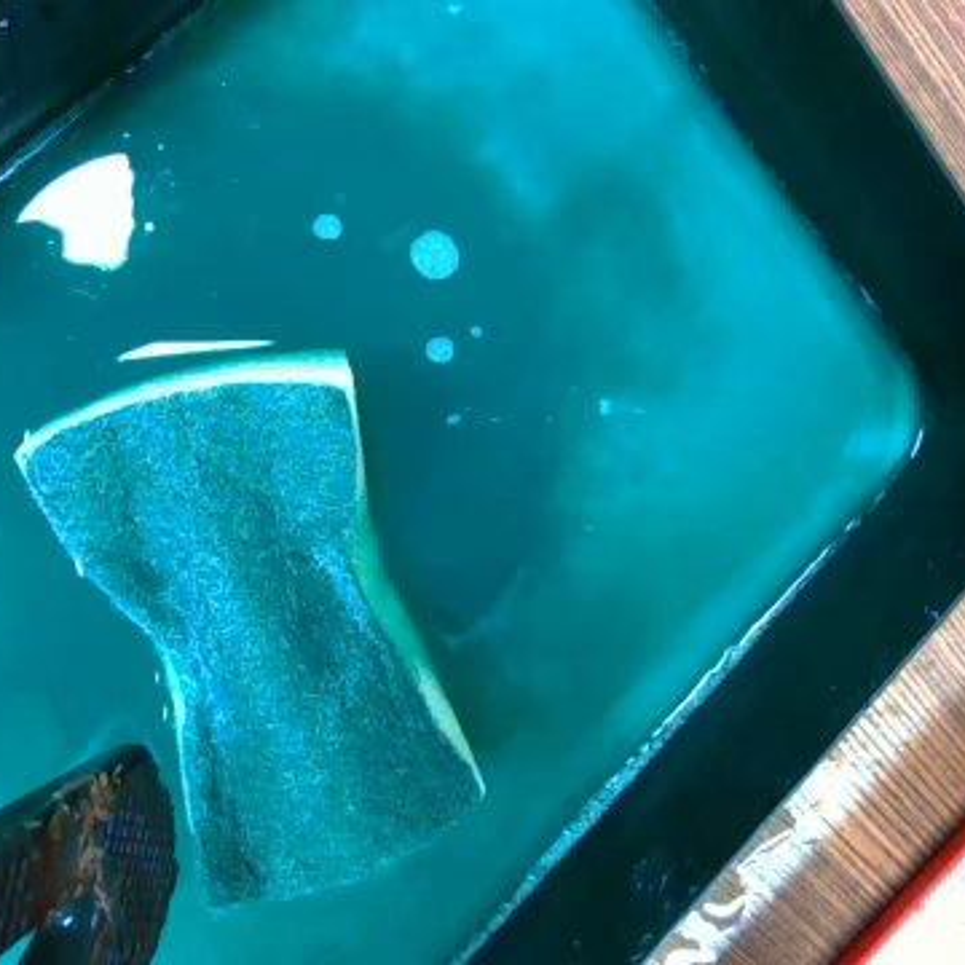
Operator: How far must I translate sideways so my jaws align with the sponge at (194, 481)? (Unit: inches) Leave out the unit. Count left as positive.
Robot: +2.6
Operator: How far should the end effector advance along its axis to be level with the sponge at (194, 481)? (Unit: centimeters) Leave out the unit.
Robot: 5.5
